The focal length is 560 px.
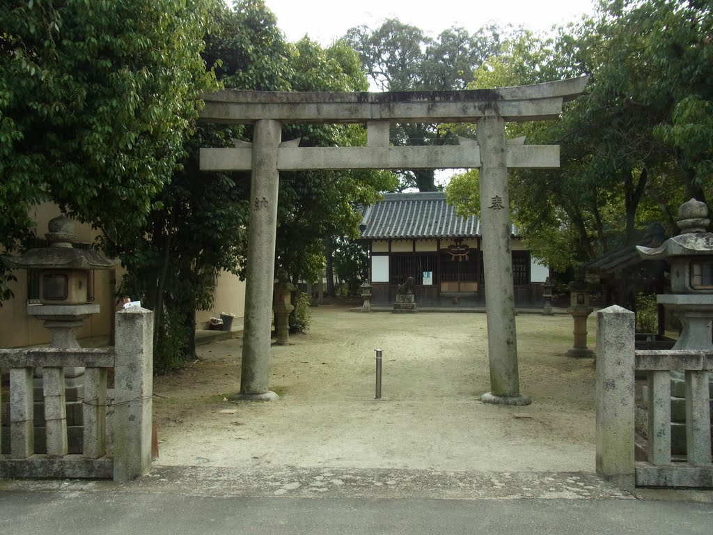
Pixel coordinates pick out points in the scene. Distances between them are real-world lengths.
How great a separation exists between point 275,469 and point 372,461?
95 centimetres

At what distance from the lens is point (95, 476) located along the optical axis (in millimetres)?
4746

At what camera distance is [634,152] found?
9.24 m

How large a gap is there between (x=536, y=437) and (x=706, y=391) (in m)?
2.11

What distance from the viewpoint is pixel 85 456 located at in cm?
477

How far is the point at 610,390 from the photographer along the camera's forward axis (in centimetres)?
454

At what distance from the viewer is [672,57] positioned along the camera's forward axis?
750cm

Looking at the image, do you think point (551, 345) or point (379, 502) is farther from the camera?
point (551, 345)

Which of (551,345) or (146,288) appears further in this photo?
(551,345)

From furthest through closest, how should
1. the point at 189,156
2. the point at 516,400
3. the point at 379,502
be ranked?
the point at 189,156 → the point at 516,400 → the point at 379,502

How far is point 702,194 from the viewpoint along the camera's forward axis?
8.82 meters

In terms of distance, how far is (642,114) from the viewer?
9195 mm

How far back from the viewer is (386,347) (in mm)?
14547

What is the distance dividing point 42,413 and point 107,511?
1.41m

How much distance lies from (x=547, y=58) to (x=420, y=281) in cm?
1740

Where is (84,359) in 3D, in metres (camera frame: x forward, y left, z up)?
(4.75, 2.28, -0.77)

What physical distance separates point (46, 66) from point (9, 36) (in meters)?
0.44

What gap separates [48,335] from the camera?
33.8 ft

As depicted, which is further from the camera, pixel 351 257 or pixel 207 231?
pixel 351 257

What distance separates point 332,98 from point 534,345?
982 cm

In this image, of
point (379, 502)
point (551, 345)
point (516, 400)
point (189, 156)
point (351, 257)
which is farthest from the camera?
point (351, 257)

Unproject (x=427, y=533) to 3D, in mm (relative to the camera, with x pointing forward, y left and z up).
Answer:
(3801, -475, -1787)

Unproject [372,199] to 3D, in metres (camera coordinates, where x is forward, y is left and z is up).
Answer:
(15.99, -0.46, 1.92)
